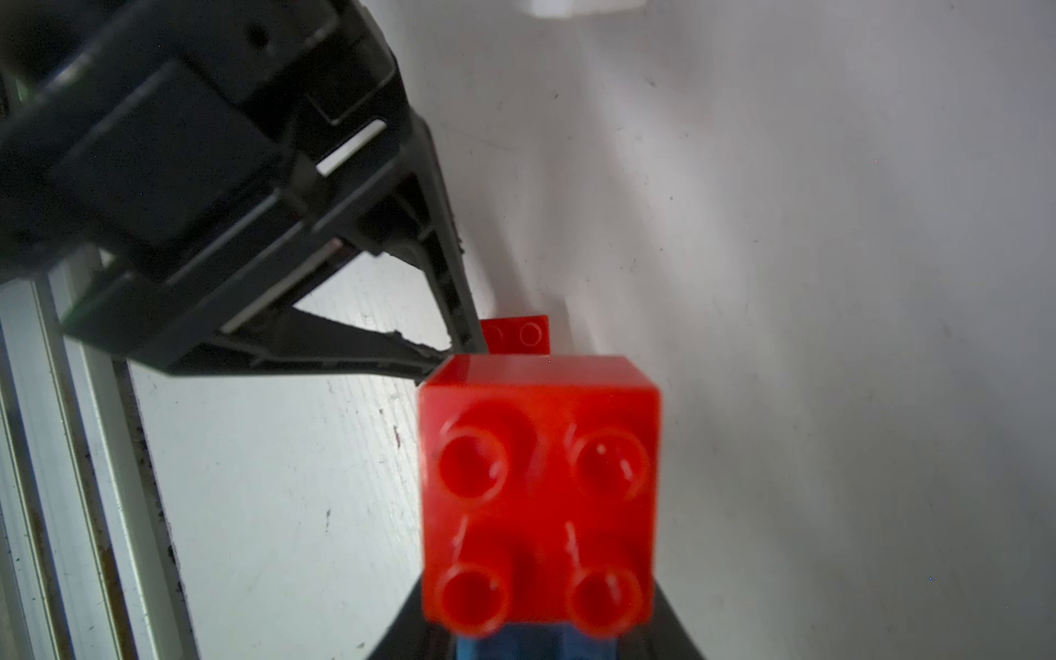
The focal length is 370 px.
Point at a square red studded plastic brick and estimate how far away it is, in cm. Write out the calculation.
Position in the image: (540, 429)
Endpoints: (422, 495), (656, 497)
Size in the image = √((656 - 422)² + (497 - 495)²) = 234 px
Real size ≈ 3.7 cm
Distance = focal length · real size / size in the image = 370 · 3.7 / 234 = 5.9 cm
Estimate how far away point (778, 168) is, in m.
0.172
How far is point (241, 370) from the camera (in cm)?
8.6
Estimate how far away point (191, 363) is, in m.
0.077
